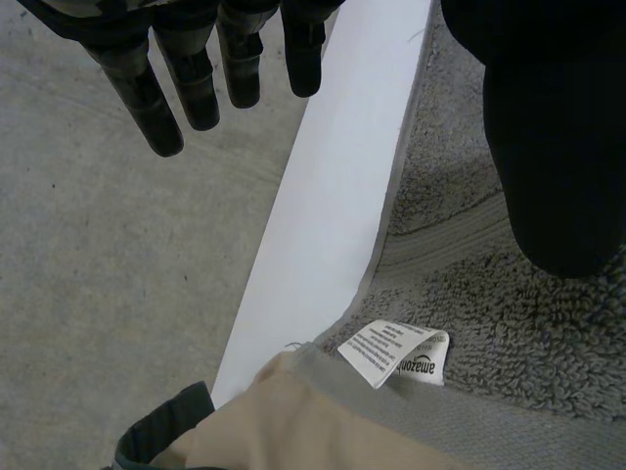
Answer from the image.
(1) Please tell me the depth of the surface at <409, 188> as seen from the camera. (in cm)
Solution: Approximately 28.8 cm.
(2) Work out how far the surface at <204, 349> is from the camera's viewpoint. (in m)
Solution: Approximately 0.634 m.
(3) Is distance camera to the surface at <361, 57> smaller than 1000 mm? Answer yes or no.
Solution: yes
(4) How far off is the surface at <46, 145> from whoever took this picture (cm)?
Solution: Roughly 54.3 cm from the viewpoint.
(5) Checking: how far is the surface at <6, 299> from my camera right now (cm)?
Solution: The surface at <6, 299> sits about 52.8 cm away.
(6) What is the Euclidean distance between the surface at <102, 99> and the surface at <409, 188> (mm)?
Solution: My estimate is 509 mm.
